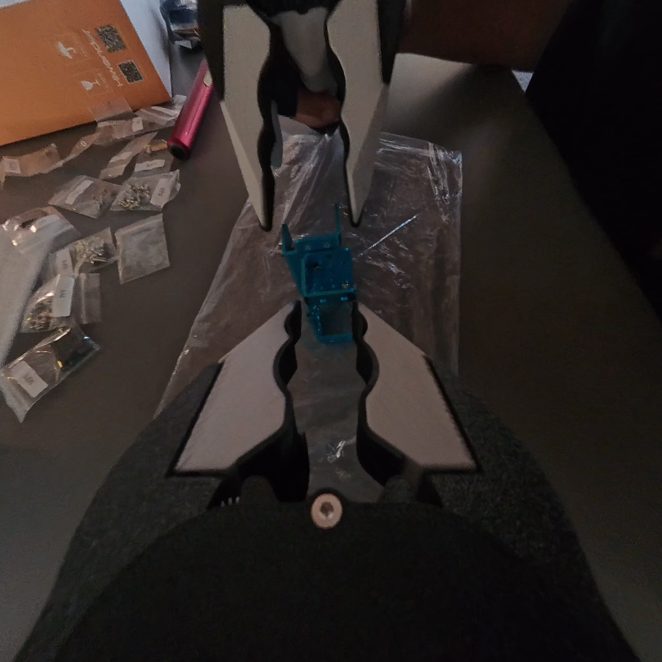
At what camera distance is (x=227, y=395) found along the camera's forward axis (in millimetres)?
81

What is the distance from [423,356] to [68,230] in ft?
0.991

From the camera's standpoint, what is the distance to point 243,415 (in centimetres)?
7.5

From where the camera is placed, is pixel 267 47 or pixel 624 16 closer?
pixel 267 47

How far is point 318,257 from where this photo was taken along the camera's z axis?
0.148 m

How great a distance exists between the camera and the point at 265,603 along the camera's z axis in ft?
0.135

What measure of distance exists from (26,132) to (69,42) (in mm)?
110

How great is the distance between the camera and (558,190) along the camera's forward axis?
215mm

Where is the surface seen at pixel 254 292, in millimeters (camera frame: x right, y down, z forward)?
(-55, -28, 199)

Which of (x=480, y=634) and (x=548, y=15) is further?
(x=548, y=15)

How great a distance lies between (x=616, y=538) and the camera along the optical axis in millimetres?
129

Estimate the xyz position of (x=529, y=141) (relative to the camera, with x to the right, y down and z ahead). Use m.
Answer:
(0.170, -0.162, 0.237)

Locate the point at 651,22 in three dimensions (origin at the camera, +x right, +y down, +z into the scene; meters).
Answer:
(0.175, -0.168, 0.151)

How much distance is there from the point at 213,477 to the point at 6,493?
7.75 inches

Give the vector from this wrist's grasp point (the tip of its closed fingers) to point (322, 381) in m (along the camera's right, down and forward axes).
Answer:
(-0.005, 0.045, 0.017)

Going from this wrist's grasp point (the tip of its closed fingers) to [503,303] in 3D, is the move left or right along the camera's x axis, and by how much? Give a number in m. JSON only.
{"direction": "right", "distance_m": 0.112}

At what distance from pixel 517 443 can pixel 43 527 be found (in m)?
0.231

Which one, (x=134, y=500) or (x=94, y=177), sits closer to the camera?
(x=134, y=500)

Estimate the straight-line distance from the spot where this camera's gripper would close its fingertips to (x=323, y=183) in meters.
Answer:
0.140

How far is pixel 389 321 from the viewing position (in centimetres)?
18.2

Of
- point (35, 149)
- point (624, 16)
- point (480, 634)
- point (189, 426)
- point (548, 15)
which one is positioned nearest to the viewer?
point (480, 634)

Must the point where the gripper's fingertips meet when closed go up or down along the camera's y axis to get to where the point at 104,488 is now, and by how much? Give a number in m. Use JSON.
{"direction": "down", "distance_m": 0.048}

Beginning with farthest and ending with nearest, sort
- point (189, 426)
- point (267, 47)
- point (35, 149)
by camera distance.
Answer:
point (35, 149) → point (267, 47) → point (189, 426)

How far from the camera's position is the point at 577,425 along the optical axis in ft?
0.489

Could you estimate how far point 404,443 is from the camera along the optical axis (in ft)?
0.223

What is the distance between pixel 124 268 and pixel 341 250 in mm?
182

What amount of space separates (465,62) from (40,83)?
1.360ft
